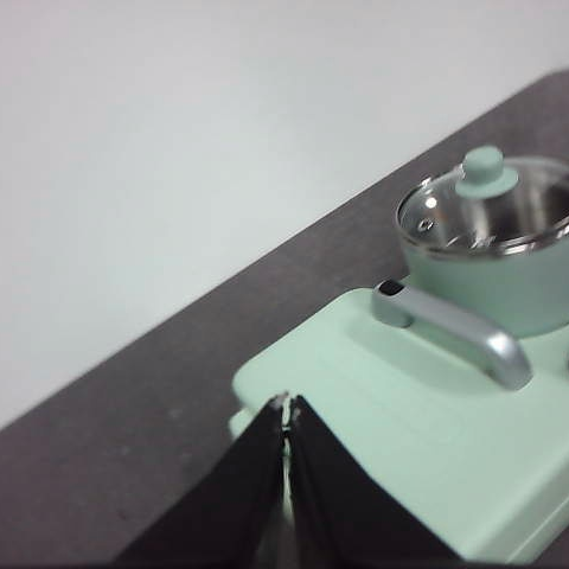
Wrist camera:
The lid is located 14.5 inches from the end effector's fingertips.
